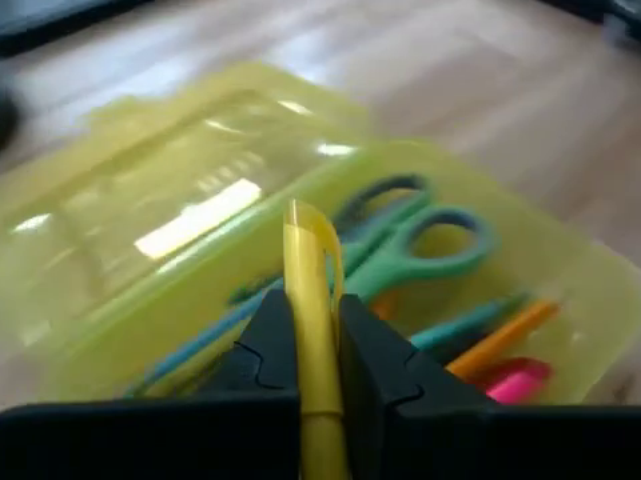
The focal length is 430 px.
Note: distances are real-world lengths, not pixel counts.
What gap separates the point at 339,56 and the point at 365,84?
0.139ft

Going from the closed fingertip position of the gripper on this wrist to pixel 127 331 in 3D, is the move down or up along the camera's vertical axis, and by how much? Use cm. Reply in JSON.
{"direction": "down", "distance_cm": 2.5}

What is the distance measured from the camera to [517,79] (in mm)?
335

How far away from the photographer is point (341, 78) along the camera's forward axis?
0.336 metres

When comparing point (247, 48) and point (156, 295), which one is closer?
point (156, 295)

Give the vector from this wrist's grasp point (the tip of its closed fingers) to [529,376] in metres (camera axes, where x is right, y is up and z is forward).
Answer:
(0.087, -0.038, 0.079)

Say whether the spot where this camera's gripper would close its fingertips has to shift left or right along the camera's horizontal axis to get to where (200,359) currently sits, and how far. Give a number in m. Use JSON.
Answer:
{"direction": "left", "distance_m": 0.057}

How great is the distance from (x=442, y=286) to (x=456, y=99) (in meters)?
0.160

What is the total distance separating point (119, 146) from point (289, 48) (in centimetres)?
16.3

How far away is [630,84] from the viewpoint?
1.087 ft

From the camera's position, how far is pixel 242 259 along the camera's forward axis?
0.227 metres

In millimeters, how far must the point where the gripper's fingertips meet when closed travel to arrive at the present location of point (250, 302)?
111

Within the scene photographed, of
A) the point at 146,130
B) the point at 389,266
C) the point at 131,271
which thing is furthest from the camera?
the point at 146,130

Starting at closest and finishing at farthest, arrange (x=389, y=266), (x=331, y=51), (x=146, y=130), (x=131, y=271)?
1. (x=389, y=266)
2. (x=131, y=271)
3. (x=146, y=130)
4. (x=331, y=51)

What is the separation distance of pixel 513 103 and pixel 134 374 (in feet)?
0.987

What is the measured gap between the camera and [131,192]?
26.4 cm

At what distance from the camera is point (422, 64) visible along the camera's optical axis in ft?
1.137

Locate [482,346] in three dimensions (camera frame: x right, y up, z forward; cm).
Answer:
(7.1, -4.7, 19.5)

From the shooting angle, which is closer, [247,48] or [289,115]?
[289,115]

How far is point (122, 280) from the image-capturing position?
0.226m

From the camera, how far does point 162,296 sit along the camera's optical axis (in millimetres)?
219

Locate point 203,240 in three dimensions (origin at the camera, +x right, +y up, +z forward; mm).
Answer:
(-67, 0, 243)

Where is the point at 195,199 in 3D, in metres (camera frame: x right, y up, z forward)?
(-0.077, 0.025, 0.261)

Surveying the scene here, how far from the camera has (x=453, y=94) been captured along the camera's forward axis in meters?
0.324

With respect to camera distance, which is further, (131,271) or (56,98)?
(56,98)

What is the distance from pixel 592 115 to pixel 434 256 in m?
0.175

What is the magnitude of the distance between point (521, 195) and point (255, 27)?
0.871 feet
